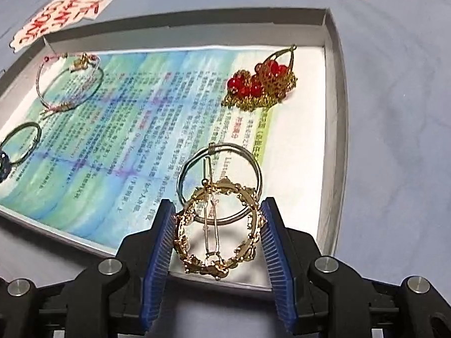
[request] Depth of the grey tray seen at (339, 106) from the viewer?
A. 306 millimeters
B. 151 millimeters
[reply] B.
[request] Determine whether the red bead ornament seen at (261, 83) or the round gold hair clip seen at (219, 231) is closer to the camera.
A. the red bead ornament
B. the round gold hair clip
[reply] B.
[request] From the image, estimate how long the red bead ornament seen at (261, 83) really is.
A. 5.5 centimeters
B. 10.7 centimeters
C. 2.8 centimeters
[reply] A.
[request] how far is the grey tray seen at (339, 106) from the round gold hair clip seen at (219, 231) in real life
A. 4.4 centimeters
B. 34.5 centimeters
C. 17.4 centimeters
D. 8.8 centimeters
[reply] D.
